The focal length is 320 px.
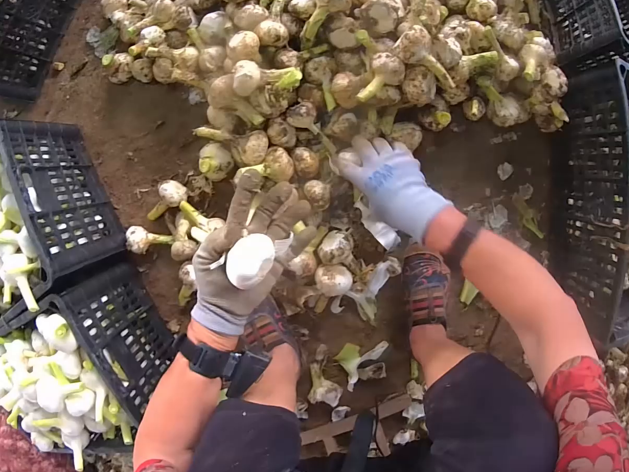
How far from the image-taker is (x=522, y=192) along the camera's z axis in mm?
515

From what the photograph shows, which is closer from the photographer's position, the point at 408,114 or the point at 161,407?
the point at 161,407

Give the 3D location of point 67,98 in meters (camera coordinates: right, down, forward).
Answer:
(-0.513, -0.304, 0.491)

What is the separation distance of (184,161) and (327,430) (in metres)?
0.605

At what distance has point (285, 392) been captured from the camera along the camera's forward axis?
1.348 ft

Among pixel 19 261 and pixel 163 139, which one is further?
pixel 163 139

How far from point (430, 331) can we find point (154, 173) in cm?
54.8

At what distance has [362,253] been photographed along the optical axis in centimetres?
53.9

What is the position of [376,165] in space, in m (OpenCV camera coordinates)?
(0.082, -0.090, 0.405)

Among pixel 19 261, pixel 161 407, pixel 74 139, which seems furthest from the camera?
pixel 74 139

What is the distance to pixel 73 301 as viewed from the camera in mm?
372

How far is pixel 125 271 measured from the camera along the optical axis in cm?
52.2

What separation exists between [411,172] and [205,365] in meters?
0.339

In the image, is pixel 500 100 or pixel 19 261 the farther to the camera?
pixel 500 100

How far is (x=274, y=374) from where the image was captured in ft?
1.425

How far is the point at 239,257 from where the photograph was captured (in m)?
0.313

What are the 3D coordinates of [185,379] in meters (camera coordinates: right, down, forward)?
(-0.135, 0.159, 0.306)

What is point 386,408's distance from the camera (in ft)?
1.964

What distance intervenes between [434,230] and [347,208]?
0.630ft

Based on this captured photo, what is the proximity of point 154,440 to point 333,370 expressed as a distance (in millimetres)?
388

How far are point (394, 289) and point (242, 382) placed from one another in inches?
12.48

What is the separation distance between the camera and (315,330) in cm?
57.8

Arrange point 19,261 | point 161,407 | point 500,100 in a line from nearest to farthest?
1. point 161,407
2. point 19,261
3. point 500,100
